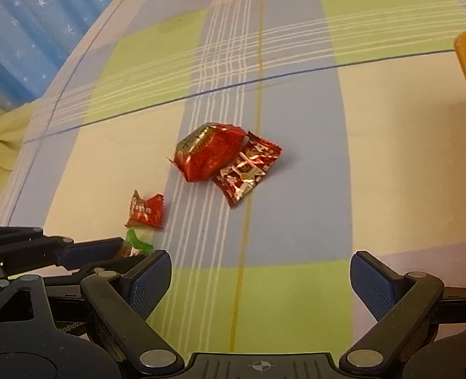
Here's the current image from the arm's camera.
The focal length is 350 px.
Prompt: what depth is point [7, 204] at
Give it in mm. A rough figure will do.
Response: Around 383 mm.

Prompt: what depth is point [23, 236] at
Give it in mm. A rough figure will do.
Response: Around 215 mm.

Prompt: what depth is point [308, 155] at
Give it in mm. A rough figure will do.
Response: Around 252 mm.

Prompt: what depth is point [127, 120] at
Give it in mm. A rough figure will do.
Response: Around 363 mm.

Prompt: what depth is point [331, 185] at
Give it in mm. A rough figure will do.
Response: Around 233 mm.

Prompt: what depth is point [69, 188] at
Give it in mm. A rough figure will do.
Response: Around 343 mm.

